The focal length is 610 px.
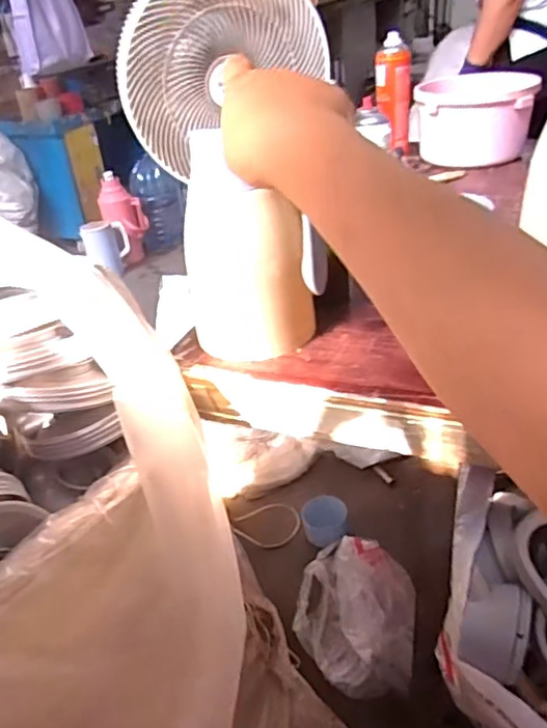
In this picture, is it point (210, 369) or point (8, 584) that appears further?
point (210, 369)

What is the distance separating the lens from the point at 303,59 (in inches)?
41.59

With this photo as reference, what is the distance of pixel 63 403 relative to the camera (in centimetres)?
59.6

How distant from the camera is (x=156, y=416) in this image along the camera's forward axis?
56.3 cm

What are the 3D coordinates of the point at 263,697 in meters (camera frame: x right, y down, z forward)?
(-0.014, 0.458, 0.819)

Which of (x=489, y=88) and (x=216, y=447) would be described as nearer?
(x=489, y=88)

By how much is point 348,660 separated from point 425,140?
98.6 centimetres

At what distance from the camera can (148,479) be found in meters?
0.556

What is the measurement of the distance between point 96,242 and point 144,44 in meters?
1.699

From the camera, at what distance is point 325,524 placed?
133.1 cm

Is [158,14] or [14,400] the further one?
[158,14]

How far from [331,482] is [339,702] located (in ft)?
1.704

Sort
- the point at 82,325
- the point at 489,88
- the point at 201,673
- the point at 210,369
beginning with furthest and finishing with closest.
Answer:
the point at 489,88 → the point at 210,369 → the point at 82,325 → the point at 201,673

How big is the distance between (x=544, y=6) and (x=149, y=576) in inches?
71.99

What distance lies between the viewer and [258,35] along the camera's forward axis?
3.365ft

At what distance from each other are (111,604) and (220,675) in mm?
129

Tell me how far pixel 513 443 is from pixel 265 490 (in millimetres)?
1310

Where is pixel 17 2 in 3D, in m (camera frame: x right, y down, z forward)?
(-0.920, -1.291, 2.234)

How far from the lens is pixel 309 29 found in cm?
103.2

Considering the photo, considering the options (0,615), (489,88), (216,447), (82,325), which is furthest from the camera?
(216,447)

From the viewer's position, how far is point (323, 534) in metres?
1.328

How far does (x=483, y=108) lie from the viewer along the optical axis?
112.0 cm

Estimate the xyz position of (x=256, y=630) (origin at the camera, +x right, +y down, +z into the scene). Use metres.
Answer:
(-0.022, 0.351, 0.791)
